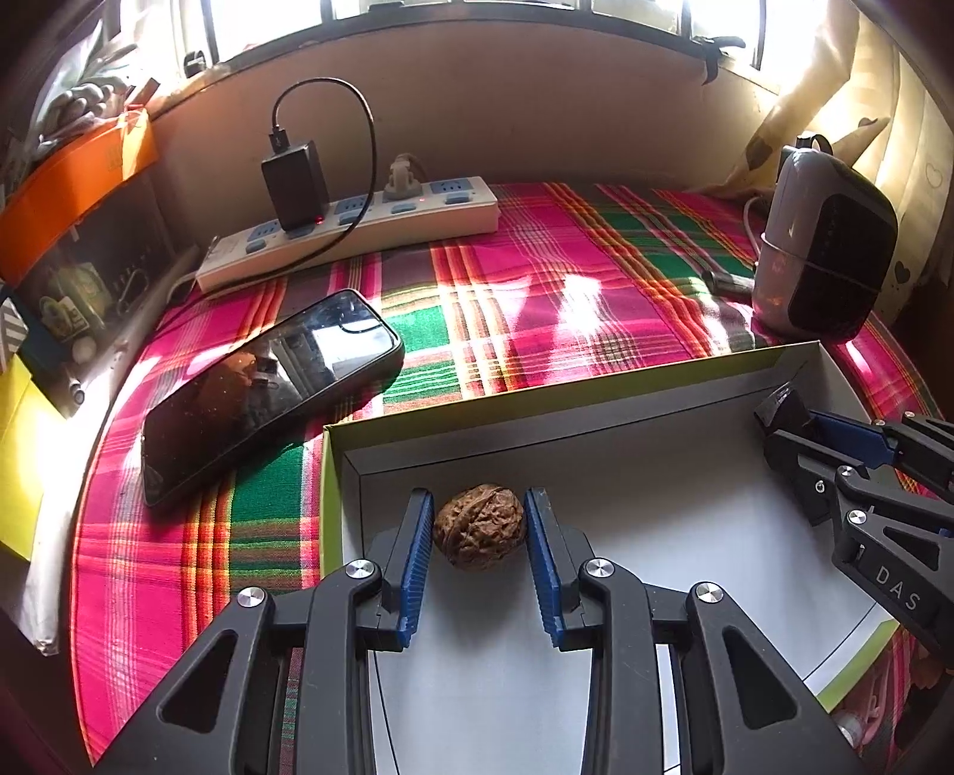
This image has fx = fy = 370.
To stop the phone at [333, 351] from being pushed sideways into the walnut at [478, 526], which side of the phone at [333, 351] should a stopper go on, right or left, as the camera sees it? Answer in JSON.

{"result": "right"}

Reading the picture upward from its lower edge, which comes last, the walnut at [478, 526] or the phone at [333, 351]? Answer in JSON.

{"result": "the phone"}

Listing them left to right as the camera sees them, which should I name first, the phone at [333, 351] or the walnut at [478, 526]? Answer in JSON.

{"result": "the phone"}

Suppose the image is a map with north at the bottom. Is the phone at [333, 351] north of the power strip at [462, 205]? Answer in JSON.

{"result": "yes"}

